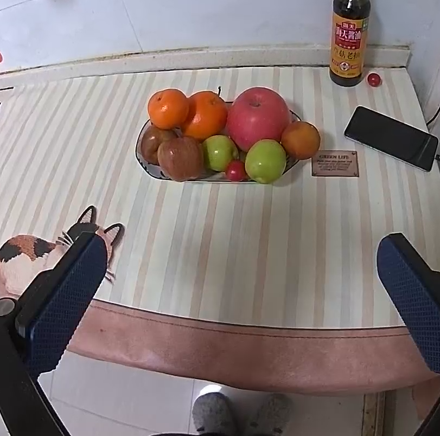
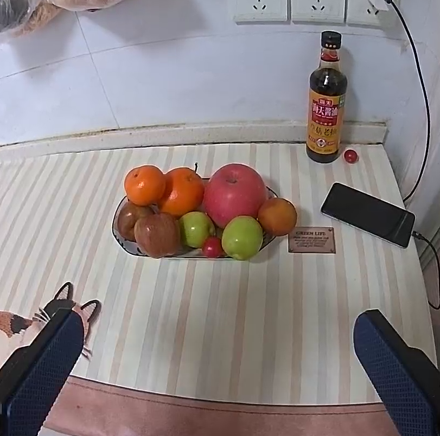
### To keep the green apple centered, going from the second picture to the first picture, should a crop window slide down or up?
Up.

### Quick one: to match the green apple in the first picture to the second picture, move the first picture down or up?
Down.

